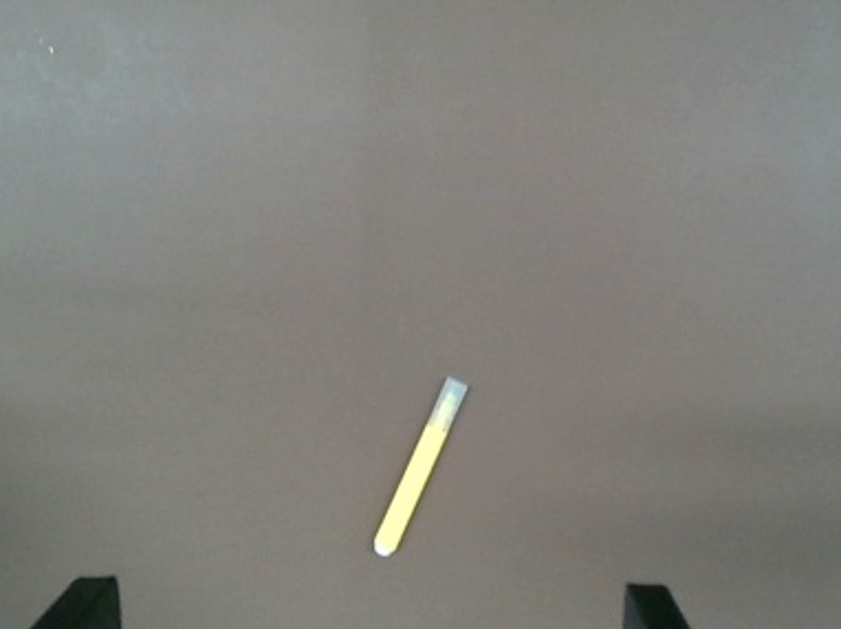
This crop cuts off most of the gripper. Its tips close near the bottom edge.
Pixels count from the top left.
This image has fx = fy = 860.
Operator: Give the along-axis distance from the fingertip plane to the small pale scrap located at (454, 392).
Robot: Moving straight along its axis, the tool tip reaches the level of the small pale scrap located at (454, 392) after 41.5 cm.
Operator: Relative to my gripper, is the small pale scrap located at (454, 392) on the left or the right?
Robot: Relative to the gripper, the small pale scrap located at (454, 392) is on the right.
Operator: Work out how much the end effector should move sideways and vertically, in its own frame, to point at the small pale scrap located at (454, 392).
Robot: The in-plane displacement from the gripper axis to the small pale scrap located at (454, 392) amounts to 2.7 cm to the right and 5.8 cm down.
